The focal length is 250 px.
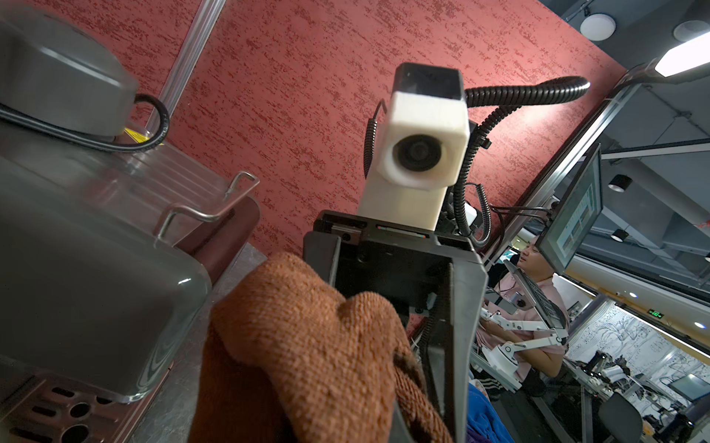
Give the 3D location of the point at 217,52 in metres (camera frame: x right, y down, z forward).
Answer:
(-0.400, -0.465, 0.738)

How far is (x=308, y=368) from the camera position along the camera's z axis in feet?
0.182

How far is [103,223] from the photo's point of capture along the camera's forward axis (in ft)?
0.411

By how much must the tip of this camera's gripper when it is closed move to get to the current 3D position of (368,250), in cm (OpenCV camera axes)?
(0.9, -3.4, 5.3)

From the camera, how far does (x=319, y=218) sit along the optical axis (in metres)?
0.161

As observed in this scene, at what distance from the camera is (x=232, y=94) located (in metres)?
0.751

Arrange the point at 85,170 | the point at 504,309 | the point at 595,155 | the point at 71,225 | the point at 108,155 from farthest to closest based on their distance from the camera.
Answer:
the point at 504,309 > the point at 595,155 > the point at 108,155 > the point at 85,170 > the point at 71,225

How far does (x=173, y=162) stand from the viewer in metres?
0.219

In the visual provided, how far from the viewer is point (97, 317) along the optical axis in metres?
0.127

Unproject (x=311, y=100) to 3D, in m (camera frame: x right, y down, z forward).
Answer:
(-0.120, -0.325, 0.726)

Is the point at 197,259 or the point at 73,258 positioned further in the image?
the point at 197,259

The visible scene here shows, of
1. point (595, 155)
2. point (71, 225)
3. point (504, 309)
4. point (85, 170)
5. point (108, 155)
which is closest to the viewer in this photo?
point (71, 225)

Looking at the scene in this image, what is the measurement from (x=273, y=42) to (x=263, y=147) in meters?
0.278

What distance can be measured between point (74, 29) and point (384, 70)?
65.8cm

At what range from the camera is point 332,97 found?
0.718 m

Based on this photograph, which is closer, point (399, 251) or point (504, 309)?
point (399, 251)

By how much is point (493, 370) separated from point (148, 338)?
1.331 metres

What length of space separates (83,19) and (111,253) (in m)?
0.696

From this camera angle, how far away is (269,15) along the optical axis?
2.314 feet

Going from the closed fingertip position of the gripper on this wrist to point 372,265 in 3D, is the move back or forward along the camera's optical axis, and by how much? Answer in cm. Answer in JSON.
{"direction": "forward", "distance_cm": 5.8}

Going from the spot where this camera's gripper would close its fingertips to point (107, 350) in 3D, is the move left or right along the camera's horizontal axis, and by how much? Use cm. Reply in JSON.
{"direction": "left", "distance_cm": 12.9}

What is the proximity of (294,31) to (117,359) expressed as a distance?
808 mm

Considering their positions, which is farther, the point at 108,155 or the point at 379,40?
the point at 379,40

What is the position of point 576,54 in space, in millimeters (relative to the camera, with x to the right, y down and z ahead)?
(573, -398, 635)

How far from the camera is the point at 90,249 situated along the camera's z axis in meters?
0.120

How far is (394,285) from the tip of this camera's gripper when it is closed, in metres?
0.069

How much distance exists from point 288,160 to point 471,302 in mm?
716
